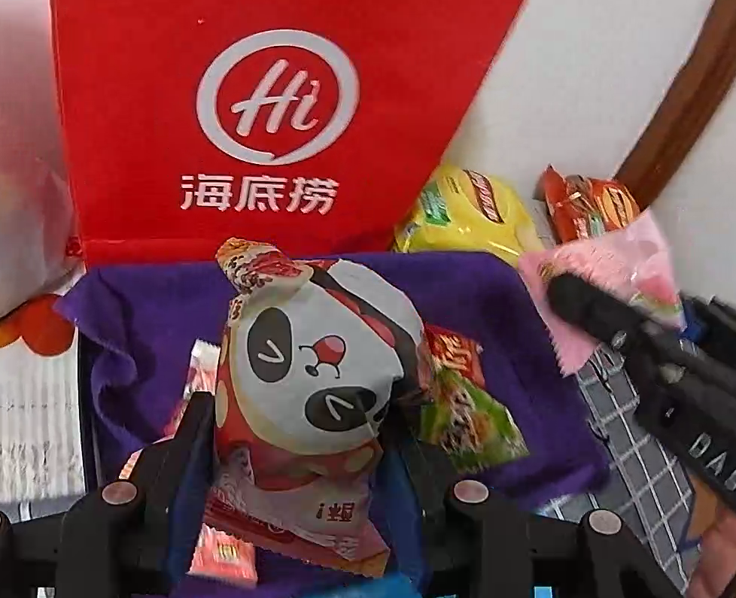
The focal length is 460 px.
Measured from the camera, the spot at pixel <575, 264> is 171 mm away.
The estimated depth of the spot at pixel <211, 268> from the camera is 289 mm.
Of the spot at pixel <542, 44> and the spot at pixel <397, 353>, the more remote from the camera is the spot at pixel <542, 44>.
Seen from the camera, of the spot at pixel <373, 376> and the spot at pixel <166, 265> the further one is the spot at pixel <166, 265>.
